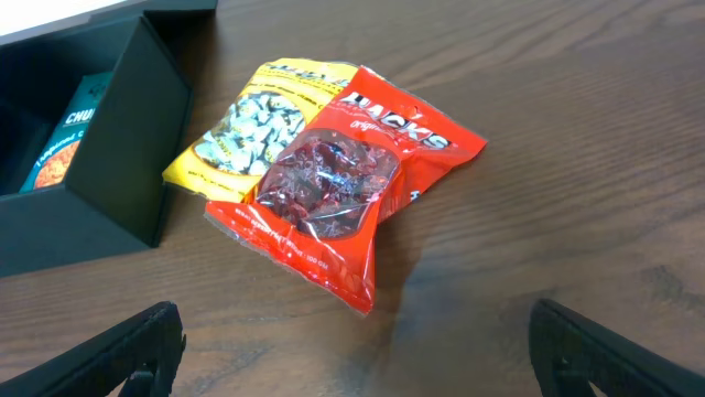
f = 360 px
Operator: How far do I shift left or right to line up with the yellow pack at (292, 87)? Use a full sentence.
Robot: The lateral shift required before the jaws line up with the yellow pack is 47 millimetres left.
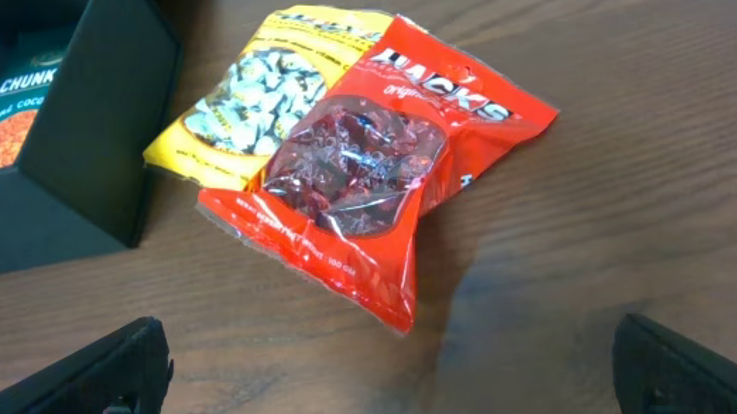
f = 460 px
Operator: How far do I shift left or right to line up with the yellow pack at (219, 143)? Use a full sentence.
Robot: The lateral shift required before the jaws line up with the yellow pack is 92 millimetres left.
